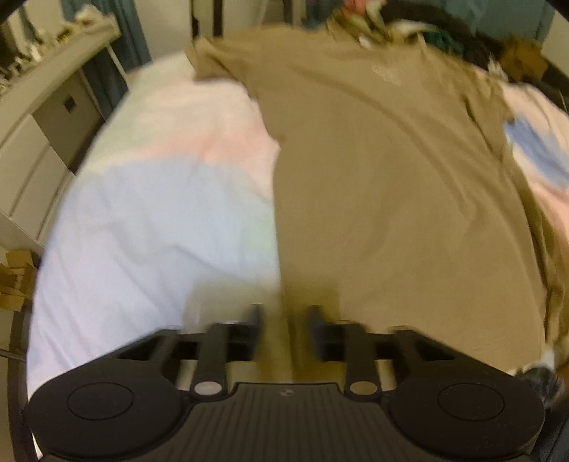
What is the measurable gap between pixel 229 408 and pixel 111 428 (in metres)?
0.03

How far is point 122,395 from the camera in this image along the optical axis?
0.05 meters

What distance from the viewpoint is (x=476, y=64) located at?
808 mm

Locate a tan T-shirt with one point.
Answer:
(384, 198)

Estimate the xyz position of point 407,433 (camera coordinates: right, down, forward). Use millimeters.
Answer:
(25, 40, 43)

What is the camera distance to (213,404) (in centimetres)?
5.5

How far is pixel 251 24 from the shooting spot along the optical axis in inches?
44.44

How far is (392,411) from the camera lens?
5.0 cm

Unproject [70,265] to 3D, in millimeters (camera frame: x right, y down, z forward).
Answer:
(-312, 22, 283)

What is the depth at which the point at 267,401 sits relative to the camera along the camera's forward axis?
58 mm

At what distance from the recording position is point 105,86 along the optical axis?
47.11 inches

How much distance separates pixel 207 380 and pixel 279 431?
2.7 cm

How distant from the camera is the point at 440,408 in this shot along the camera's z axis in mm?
47

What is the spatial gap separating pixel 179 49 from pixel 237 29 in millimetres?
413
